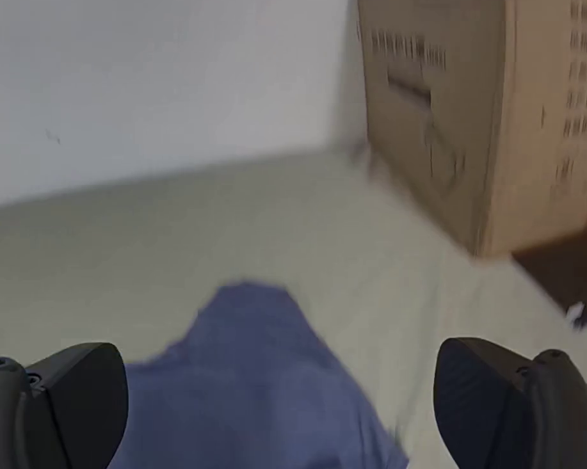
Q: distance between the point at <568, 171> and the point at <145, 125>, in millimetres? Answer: about 983 millimetres
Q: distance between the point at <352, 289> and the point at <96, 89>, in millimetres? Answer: about 839 millimetres
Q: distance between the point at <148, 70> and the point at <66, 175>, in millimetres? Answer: about 419 millimetres
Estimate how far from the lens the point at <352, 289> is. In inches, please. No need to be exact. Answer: about 21 inches
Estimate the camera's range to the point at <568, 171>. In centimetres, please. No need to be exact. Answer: about 47 centimetres
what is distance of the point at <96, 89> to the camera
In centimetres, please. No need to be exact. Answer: about 84 centimetres
